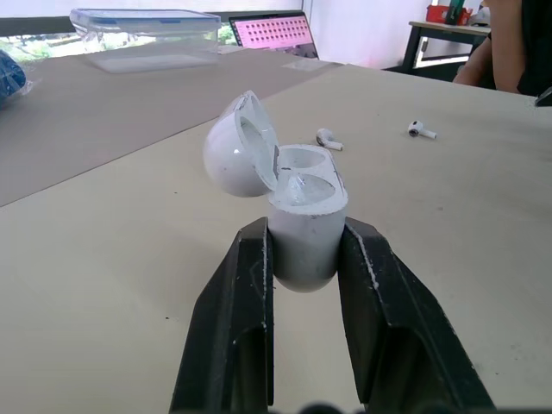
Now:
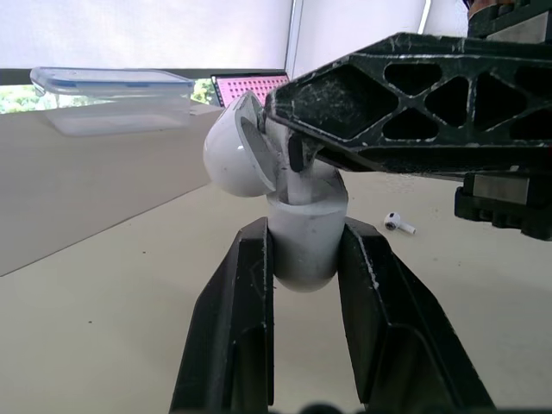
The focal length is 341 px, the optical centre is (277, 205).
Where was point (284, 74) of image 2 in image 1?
[301, 14]
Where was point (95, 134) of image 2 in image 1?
[135, 71]
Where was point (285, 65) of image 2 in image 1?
[303, 5]
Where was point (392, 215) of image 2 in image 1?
[415, 123]
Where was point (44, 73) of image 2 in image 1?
[84, 13]
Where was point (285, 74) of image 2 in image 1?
[302, 14]
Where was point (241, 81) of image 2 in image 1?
[259, 23]
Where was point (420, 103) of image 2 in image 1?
moved
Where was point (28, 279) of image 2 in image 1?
[117, 167]
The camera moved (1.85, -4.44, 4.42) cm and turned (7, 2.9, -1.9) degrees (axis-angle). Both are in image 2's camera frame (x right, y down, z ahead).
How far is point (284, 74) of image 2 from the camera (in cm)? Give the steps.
Same point in image 1: (301, 14)
Lens distortion: small
Corrected for the turn = (301, 14) rotated by (-7, -2.9, 1.9) degrees = (288, 66)
Parallax in y = 66 - 74 = -8 px, too small to triangulate
Depth by eye ≈ 114.9 cm
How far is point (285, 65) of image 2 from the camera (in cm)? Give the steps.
Same point in image 1: (303, 5)
Lens distortion: small
Corrected for the turn = (303, 5) rotated by (-7, -2.9, 1.9) degrees = (290, 59)
Parallax in y = 59 - 65 = -6 px, too small to triangulate
Depth by eye ≈ 129.0 cm
